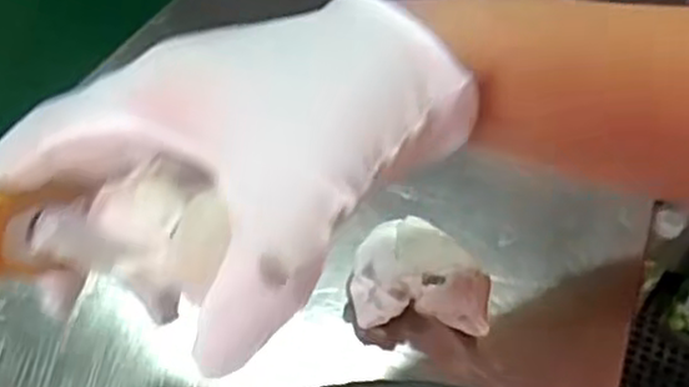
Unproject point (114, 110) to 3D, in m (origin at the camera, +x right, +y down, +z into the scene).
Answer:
(-0.063, -0.023, 0.219)

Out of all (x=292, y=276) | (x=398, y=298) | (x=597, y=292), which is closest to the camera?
(x=292, y=276)

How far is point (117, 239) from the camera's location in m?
0.214

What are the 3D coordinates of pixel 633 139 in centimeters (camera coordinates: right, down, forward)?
(9.5, -1.8, 29.0)

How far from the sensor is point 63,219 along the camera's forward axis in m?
0.237

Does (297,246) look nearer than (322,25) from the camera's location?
Yes

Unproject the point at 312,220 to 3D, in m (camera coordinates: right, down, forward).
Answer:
(-0.008, 0.006, 0.200)

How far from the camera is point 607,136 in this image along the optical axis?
28.6 centimetres

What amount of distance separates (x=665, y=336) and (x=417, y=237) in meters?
1.090

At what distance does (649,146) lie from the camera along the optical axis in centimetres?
29.3

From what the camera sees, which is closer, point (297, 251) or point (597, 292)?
point (297, 251)

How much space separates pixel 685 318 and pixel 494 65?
1.186 m

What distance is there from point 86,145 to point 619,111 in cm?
16.9

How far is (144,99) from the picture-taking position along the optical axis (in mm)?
221

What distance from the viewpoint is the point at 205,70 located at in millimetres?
229

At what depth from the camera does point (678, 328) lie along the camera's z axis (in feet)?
4.349

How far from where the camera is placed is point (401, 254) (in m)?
0.348

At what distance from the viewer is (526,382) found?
34.9 centimetres

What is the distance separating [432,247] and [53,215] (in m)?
0.171

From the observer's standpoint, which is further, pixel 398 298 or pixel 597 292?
pixel 597 292

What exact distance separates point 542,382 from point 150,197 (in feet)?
0.660

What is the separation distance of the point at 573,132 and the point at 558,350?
0.386ft

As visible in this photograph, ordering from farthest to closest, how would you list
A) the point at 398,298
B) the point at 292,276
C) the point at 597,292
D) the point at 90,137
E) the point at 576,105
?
the point at 597,292, the point at 398,298, the point at 576,105, the point at 90,137, the point at 292,276
